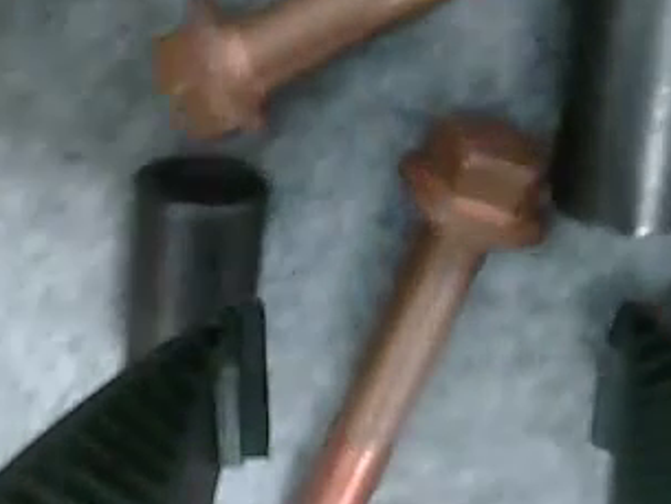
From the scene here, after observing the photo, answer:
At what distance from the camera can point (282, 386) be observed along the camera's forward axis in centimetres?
15.1

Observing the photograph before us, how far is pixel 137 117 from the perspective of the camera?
13.4 cm

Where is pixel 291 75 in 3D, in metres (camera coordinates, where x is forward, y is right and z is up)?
(0.119, -0.005, 0.021)

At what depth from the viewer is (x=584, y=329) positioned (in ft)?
0.474

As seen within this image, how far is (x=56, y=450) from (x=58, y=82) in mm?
53

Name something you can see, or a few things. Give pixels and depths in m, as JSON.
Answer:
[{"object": "sleeve", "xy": [201, 245], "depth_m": 0.123}, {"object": "short bolt", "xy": [441, 232], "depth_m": 0.124}]

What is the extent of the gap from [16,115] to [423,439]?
76 millimetres

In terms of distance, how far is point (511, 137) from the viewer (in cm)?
12.4

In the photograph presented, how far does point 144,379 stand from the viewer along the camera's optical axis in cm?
11.2

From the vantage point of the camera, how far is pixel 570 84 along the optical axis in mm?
120

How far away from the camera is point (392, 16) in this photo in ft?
0.380

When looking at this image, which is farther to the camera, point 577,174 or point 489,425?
point 489,425

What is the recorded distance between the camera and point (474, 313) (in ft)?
0.473

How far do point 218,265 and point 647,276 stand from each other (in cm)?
6.0

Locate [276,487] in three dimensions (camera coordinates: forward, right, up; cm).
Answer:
(15.9, -0.9, -3.6)

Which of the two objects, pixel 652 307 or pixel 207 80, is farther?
pixel 652 307

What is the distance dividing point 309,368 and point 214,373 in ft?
0.113
